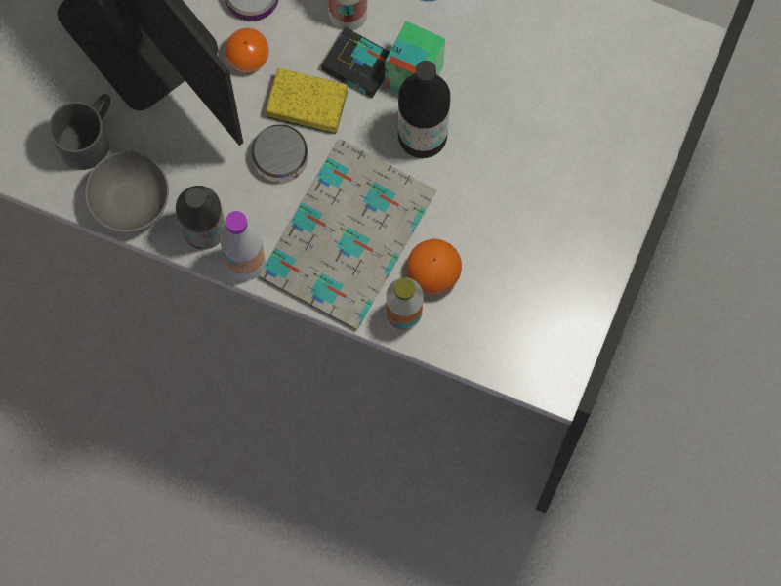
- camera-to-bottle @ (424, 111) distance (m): 3.4
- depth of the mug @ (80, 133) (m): 3.6
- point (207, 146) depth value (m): 3.6
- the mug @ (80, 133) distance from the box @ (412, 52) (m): 0.5
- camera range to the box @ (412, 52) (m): 3.5
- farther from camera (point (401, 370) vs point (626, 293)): point (401, 370)
